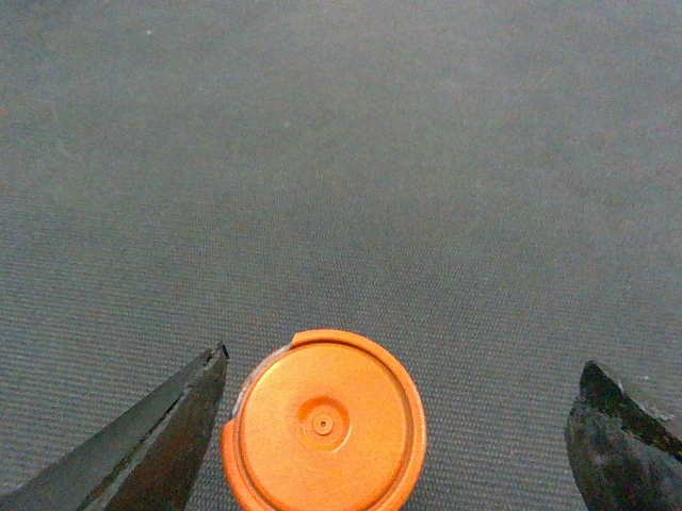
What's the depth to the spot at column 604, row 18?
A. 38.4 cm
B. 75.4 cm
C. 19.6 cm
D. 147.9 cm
A. 38.4 cm
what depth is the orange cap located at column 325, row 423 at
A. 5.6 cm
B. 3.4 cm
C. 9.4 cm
C. 9.4 cm
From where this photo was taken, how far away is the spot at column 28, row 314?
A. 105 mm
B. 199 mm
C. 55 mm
B. 199 mm
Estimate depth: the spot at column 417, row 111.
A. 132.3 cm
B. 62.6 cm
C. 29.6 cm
C. 29.6 cm
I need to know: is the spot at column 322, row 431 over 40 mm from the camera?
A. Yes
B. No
A. Yes
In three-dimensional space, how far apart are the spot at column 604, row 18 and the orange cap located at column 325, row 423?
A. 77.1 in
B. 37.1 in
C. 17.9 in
C. 17.9 in
